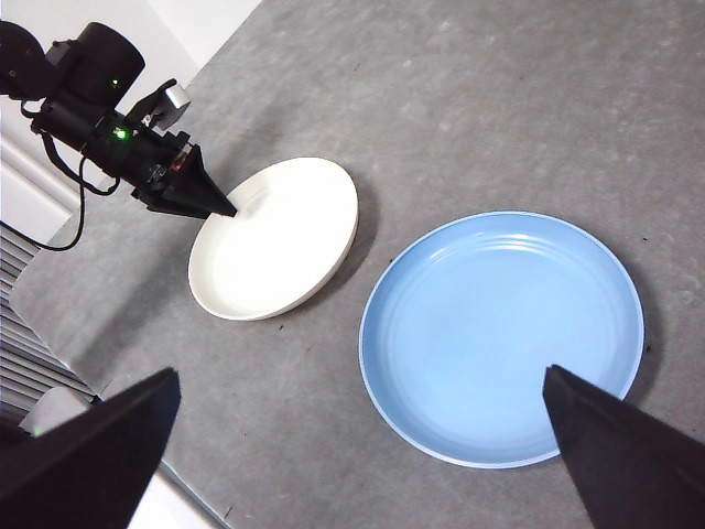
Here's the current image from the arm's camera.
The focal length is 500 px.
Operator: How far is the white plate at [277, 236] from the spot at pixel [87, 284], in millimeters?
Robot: 288 millimeters
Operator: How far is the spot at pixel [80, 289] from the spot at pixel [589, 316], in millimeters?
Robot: 596 millimeters
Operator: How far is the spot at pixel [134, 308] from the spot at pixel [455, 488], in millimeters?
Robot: 418 millimeters
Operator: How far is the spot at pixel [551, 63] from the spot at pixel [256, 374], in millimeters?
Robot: 424 millimeters
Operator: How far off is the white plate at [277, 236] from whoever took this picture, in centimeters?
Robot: 53.4 centimeters
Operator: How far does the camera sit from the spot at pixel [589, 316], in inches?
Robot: 13.7 inches
